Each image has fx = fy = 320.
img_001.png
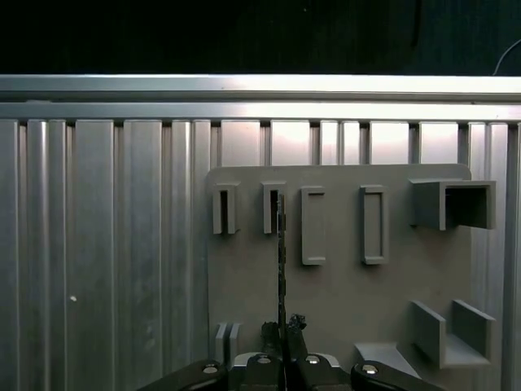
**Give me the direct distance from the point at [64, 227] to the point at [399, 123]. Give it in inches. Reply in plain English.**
Approximately 11.1in.

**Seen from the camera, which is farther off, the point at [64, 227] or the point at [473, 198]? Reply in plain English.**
The point at [64, 227], it's more distant.

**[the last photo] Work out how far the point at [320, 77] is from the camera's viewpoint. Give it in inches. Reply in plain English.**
It's 10.0in away.

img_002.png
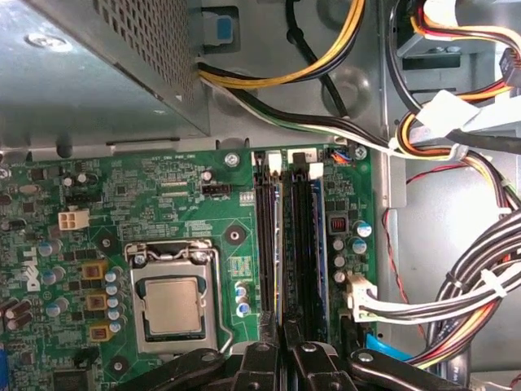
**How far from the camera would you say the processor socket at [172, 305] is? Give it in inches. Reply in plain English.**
I'd say 7.2in.

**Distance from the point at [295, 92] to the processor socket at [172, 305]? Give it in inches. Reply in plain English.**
roughly 5.7in

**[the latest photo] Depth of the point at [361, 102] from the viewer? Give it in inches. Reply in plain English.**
7.6in or so.

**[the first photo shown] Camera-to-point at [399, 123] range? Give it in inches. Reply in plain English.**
10.1in from the camera.

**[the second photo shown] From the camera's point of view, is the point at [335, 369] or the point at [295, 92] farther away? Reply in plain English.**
The point at [295, 92] is the more distant one.

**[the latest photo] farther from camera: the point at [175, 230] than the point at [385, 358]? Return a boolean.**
true

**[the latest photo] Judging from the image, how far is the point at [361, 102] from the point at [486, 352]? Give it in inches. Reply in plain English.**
That's roughly 7.2in.

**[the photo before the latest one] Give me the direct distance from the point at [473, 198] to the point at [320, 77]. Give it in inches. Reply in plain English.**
Estimated: 5.7in.

